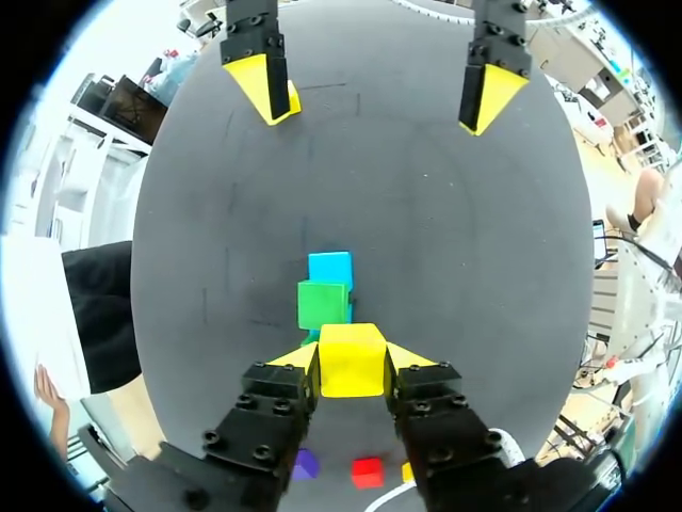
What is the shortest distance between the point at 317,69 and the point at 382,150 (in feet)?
0.52

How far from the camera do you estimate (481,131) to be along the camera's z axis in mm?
76

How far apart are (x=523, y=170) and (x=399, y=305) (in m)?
0.21

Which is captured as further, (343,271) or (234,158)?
(234,158)

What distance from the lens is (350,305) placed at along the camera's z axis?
188mm

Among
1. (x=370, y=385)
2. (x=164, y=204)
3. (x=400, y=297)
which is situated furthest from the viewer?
(x=164, y=204)

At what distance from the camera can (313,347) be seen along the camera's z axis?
102mm

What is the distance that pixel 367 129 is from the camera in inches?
7.86

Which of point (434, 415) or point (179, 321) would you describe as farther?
point (179, 321)

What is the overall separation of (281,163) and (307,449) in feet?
1.06

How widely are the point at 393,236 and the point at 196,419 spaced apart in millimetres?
362

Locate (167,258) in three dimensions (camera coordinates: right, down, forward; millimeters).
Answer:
(-232, -3, 214)

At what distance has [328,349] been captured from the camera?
10.0cm

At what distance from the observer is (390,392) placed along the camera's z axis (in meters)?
0.08

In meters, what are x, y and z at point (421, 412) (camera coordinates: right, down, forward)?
(0.022, 0.048, 0.057)

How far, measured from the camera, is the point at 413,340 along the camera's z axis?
0.619 feet

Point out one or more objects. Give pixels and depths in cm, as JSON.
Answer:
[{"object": "yellow cube", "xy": [353, 358], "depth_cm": 10.0}]

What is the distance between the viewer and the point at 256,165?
0.681ft
